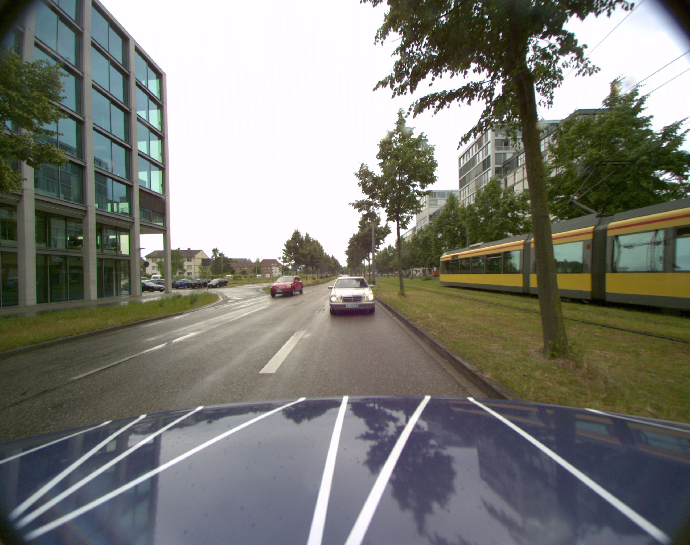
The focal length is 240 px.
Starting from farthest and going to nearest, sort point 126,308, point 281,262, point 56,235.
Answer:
point 281,262, point 56,235, point 126,308

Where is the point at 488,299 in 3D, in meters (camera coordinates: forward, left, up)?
(12.56, -7.37, -1.26)

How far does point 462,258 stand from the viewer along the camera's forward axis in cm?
1883

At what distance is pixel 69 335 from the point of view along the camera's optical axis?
7144 millimetres

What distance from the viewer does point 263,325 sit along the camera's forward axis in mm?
8299

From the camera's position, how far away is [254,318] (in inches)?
379

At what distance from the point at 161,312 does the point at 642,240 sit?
18.4 meters

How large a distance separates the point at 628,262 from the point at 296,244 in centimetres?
4014

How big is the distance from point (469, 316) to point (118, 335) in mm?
11193

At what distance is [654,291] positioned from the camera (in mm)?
6987

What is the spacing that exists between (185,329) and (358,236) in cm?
2607

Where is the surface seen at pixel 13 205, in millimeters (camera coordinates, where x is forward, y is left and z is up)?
(15584, 21399, 4494)

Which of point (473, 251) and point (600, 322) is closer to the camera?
point (600, 322)

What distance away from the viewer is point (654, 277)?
7086 mm

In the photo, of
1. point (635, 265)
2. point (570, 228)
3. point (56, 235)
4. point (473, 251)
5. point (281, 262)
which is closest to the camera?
point (635, 265)

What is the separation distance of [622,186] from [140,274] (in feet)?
123

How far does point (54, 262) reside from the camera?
64.4 feet

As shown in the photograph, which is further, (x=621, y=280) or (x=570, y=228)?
(x=570, y=228)

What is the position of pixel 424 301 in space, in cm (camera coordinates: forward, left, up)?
(1254, -403, -137)

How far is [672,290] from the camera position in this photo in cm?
660

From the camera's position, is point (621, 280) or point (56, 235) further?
point (56, 235)

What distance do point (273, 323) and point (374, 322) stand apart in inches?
141

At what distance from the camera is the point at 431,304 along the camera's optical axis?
1118cm
